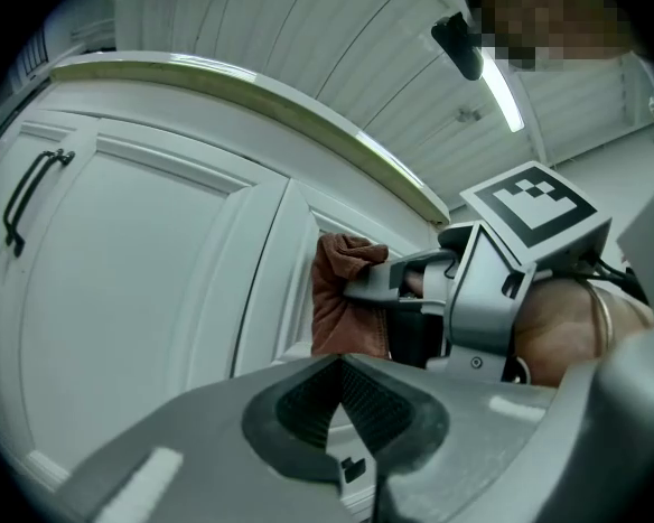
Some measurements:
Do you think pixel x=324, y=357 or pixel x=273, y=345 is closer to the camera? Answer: pixel x=324, y=357
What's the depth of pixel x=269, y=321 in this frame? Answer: 5.5 inches
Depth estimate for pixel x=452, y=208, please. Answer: 96.3 inches
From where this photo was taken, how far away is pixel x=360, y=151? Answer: 9.4 inches
